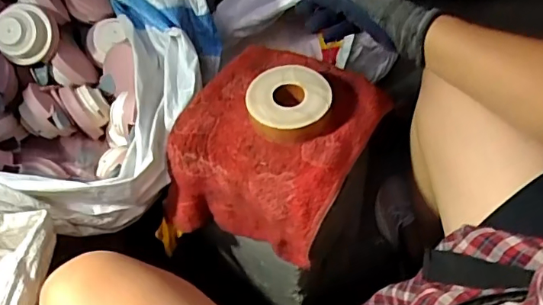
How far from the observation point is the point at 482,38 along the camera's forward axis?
49.1 cm

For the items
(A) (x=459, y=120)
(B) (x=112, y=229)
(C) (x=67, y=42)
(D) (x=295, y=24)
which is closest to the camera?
(A) (x=459, y=120)

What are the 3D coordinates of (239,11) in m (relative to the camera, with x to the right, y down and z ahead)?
(-0.065, -0.285, 1.020)

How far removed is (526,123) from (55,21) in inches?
24.33

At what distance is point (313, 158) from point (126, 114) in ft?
0.871

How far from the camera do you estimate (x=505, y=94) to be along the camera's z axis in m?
0.483

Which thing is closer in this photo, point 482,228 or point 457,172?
point 482,228

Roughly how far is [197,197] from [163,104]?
0.425 ft

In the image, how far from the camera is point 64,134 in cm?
71.1

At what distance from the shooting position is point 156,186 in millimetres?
646

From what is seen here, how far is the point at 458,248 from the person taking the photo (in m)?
0.483

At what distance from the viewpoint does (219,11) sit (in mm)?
1052

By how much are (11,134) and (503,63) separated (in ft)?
2.016

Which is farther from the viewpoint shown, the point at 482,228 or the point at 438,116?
the point at 438,116

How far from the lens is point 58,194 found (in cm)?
57.3

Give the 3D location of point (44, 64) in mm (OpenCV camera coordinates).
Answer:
(-319, -124, 712)

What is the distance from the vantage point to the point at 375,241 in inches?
36.12

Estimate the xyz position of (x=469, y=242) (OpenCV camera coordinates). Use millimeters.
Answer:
(186, 85, 475)

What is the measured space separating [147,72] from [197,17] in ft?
0.391

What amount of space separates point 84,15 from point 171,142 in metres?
0.294

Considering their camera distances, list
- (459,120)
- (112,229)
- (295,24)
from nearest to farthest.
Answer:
(459,120) < (112,229) < (295,24)

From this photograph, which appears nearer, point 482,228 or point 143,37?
point 482,228

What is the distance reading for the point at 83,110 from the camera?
2.343ft
